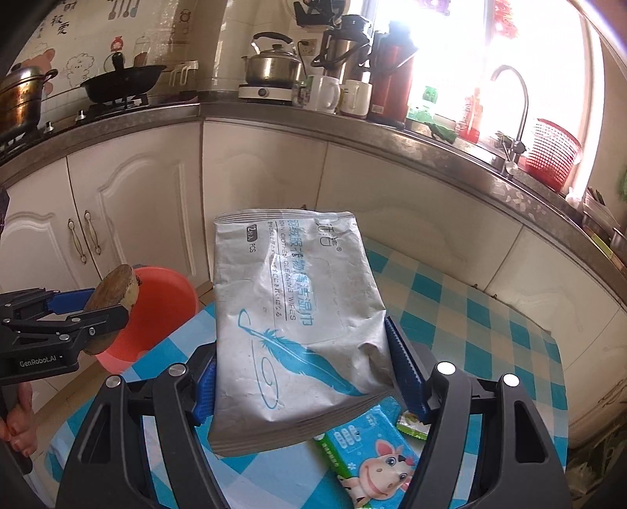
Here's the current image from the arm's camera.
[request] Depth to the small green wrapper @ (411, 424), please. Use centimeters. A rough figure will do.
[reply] 18 cm
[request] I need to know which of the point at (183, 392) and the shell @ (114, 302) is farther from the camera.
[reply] The shell @ (114, 302)
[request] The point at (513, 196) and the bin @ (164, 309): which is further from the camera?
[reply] The bin @ (164, 309)
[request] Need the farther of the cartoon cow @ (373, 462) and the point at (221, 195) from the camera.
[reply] The point at (221, 195)
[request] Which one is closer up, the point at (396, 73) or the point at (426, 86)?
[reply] The point at (396, 73)
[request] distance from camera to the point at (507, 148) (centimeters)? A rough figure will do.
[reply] 52 cm
